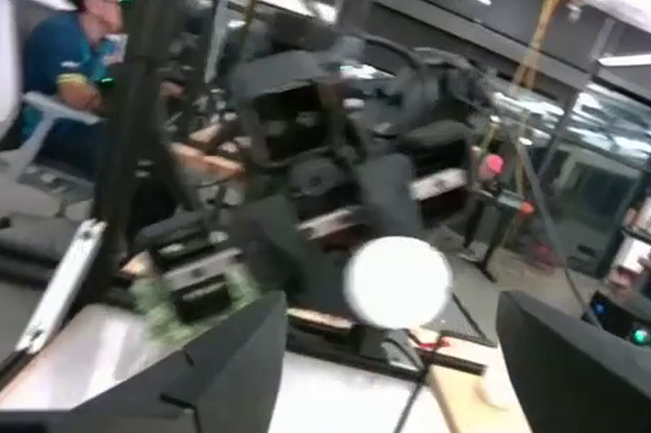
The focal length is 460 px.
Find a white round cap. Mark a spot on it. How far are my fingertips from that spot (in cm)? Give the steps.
Where the fingertips would meet: pixel (404, 315), depth ≈ 10.9 cm
White round cap: pixel (398, 276), depth ≈ 17.4 cm
Forward = object depth − fingertip depth = 17.4 − 10.9 = 6.5 cm
Right of the fingertips ≈ 0.4 cm
Down from the fingertips ≈ -0.4 cm
Total distance = √(forward² + right² + down²) = √(6.5² + 0.4² + (-0.4)²) = 6.5 cm
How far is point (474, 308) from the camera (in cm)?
341.4
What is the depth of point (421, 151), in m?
0.255
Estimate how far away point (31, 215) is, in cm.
253.6
